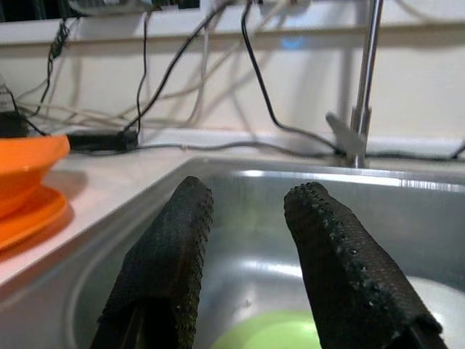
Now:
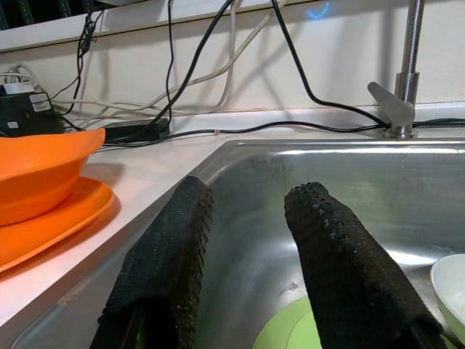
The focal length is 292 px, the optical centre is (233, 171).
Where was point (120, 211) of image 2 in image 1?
[73, 221]
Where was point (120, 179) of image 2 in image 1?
[79, 188]
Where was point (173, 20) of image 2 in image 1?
[148, 36]
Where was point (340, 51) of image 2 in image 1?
[304, 82]
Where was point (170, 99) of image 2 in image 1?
[140, 111]
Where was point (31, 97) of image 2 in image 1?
out of view
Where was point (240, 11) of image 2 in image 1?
[213, 34]
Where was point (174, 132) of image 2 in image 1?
[141, 144]
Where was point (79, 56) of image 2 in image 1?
[50, 60]
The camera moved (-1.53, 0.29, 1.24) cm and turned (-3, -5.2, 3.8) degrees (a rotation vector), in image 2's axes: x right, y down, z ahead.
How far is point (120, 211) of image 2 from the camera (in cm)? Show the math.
In image 1: (73, 221)
Lens distortion: small
Without the rotation = (73, 221) rotated by (3, 5.2, -3.8) degrees = (110, 213)
Shift in x = 110 - 120 = -10 px
Pixels from centre = 110 - 233 = -123 px
Depth = (focal length * move right - pixels from centre * move ahead) / shift = (292 * (-1.53) - (-123) * 1.24) / (-10) = (-446.76 - (-152.52)) / (-10) = -294.24 / (-10) = 29.4 cm
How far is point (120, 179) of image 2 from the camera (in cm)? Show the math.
In image 1: (79, 188)
Lens distortion: small
Without the rotation = (79, 188) rotated by (3, 5.2, -3.8) degrees = (113, 181)
Shift in x = 113 - 120 = -7 px, too small to triangulate
Depth ~ 38.4 cm
